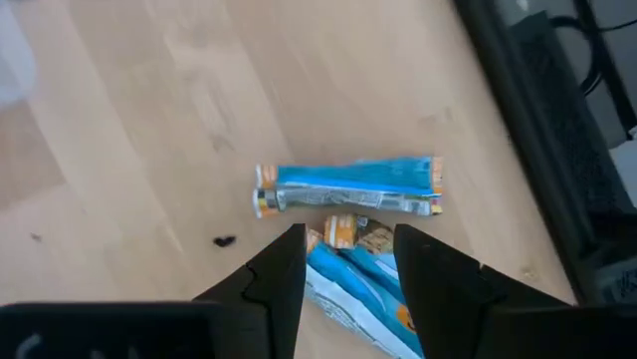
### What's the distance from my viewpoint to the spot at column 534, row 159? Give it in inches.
9.5 inches

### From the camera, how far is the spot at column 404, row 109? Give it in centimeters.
23.5 centimeters

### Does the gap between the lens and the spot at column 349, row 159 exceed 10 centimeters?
yes

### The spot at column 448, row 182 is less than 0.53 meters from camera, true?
yes

